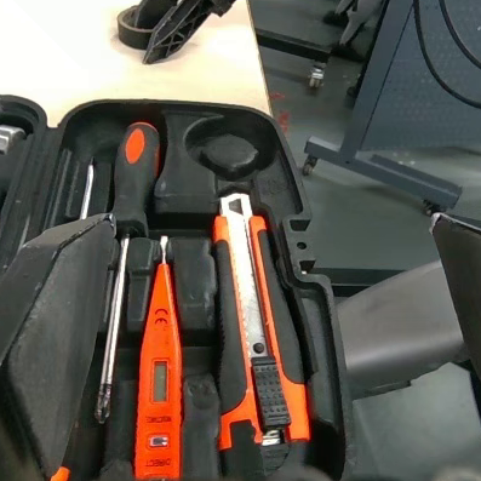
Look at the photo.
the screwdriver at x=159, y=411–the orange-black handle at x=135, y=175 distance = 133 mm
the orange-black handle at x=135, y=175 est. width = 23 mm
proximity winner the screwdriver at x=159, y=411 vs the orange-black handle at x=135, y=175 = The screwdriver
